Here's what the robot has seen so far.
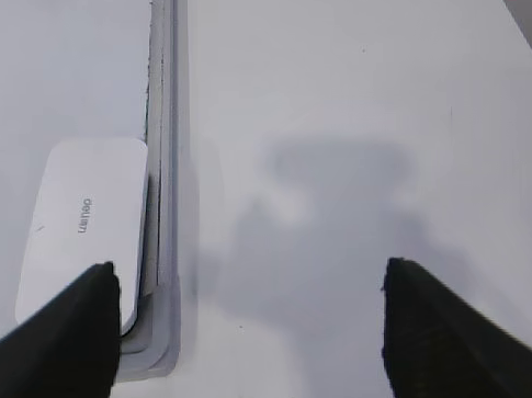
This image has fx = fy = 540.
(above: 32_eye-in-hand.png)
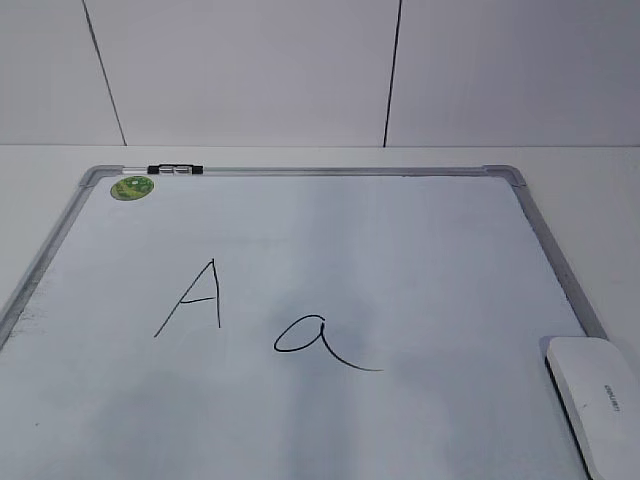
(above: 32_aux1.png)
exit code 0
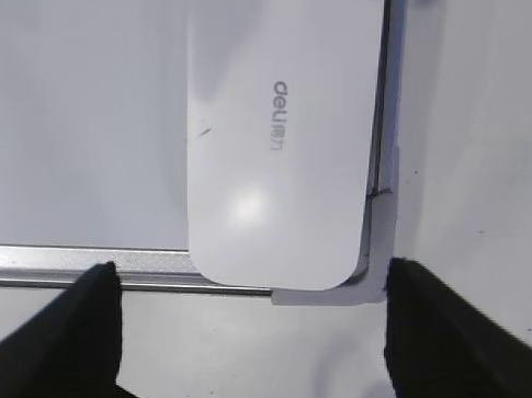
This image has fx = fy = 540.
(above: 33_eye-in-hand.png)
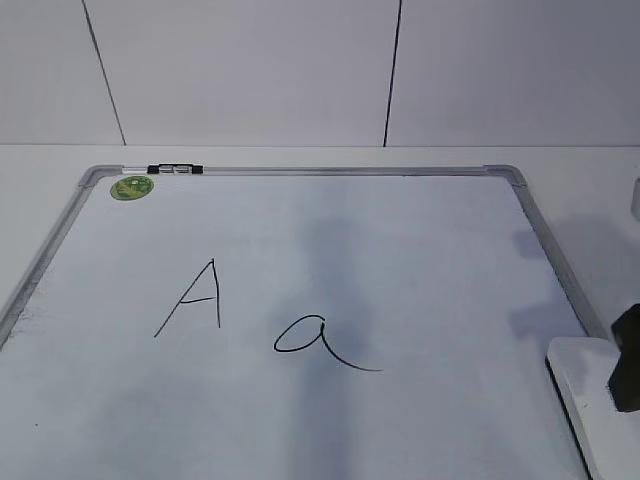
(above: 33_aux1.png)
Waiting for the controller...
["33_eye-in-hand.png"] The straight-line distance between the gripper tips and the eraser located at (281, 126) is seventy-three millimetres.
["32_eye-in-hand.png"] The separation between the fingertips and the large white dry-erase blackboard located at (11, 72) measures three hundred seventy millimetres.
